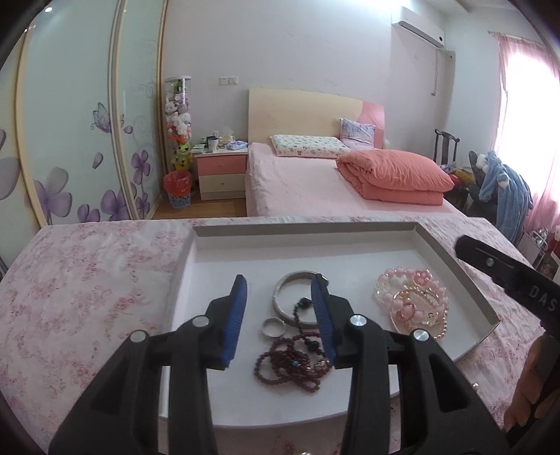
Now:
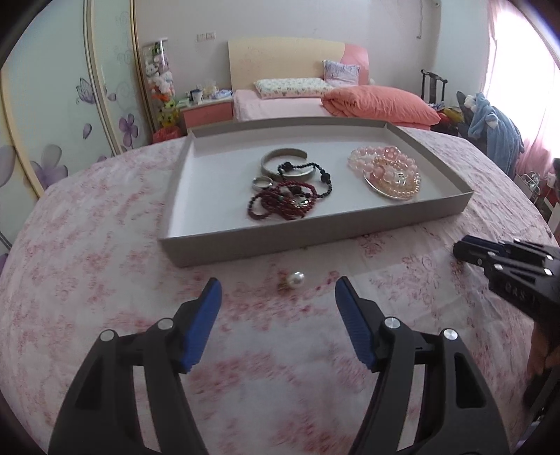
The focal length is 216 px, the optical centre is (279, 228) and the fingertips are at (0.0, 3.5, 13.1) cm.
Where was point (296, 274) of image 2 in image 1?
[303, 454]
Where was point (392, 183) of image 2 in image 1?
[420, 324]
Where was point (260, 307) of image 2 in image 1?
out of view
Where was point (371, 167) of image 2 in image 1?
[399, 305]
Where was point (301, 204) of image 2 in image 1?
[317, 367]
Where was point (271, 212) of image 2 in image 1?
[283, 380]
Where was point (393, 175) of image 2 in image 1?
[422, 315]
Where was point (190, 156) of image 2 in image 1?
[190, 262]
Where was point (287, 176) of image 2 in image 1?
[304, 322]
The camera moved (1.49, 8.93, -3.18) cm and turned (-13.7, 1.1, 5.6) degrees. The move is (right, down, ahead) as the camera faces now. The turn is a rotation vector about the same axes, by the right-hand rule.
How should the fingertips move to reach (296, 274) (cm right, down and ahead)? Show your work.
Same point in image 1: (303, 454)
Lens distortion: too large to triangulate
Depth ≈ 14.1 cm
Right of the camera = (x − centre x) × depth ÷ focal length = (296 − 279) × 14.1 ÷ 216 = 1.1 cm
Down from the camera = (y − centre y) × depth ÷ focal length = (274 − 228) × 14.1 ÷ 216 = 3.0 cm
Offset = (right, down, depth) − fingertips = (1.1, 3.0, 14.1) − (0.0, 3.5, 13.1) = (1.1, -0.5, 1.0) cm
Would closing now pinch that exact spot? maybe
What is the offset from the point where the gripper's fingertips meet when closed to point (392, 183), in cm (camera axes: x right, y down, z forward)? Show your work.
Same point in image 1: (420, 324)
Lens distortion: too large to triangulate
Depth ≈ 21.6 cm
Right of the camera ≈ 12.8 cm
Down from the camera ≈ -5.1 cm
Offset = (right, down, depth) − fingertips = (12.8, -5.1, 21.6) − (0.0, 3.5, 13.1) = (12.8, -8.6, 8.5) cm
Would closing now pinch that exact spot? no
